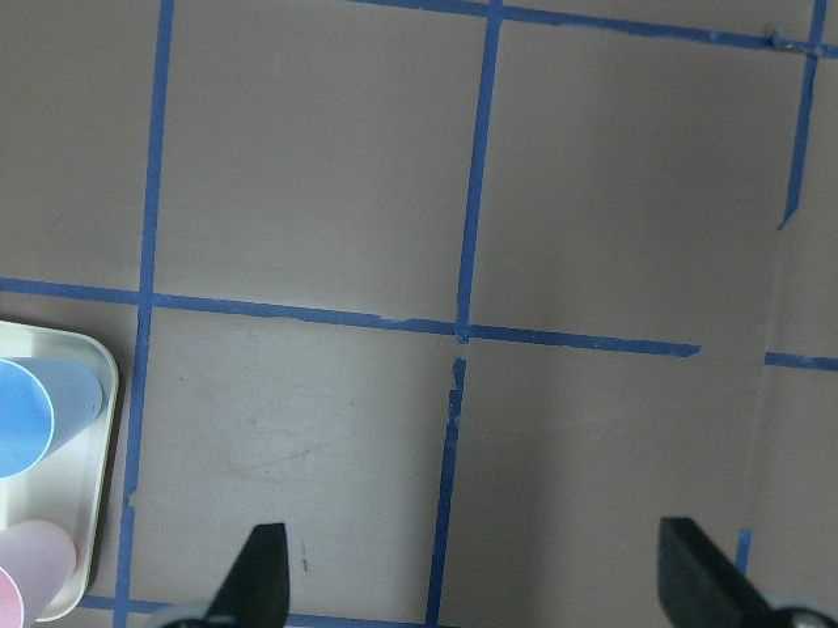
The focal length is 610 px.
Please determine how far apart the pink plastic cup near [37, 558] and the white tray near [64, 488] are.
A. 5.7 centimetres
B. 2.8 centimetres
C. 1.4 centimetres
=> A.
